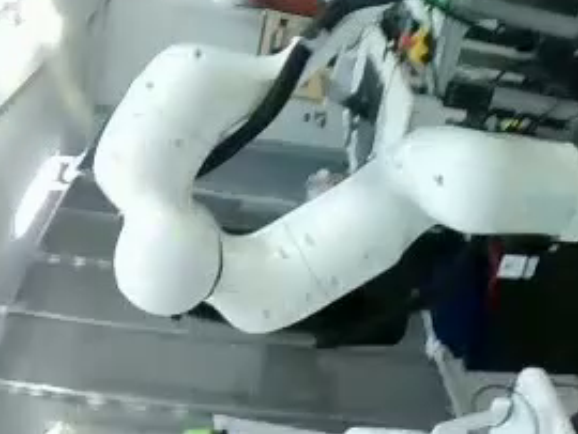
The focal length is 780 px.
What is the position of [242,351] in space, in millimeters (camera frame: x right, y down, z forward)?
(-250, 701, 3982)

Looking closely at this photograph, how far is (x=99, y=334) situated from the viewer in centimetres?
386.4

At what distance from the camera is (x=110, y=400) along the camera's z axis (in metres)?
3.48

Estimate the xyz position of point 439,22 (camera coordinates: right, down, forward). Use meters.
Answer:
(0.432, -0.570, 2.161)

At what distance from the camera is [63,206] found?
483.2 cm

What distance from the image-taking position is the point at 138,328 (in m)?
3.97

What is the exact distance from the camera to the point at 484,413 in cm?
111.8

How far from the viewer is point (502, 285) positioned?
84.45 inches

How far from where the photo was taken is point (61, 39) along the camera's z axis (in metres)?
4.70

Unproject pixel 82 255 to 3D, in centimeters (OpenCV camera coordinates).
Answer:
(-121.6, 22.7, 440.5)

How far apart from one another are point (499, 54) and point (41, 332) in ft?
8.59

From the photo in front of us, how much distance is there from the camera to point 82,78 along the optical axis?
17.849 feet

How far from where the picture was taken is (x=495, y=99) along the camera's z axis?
2242mm
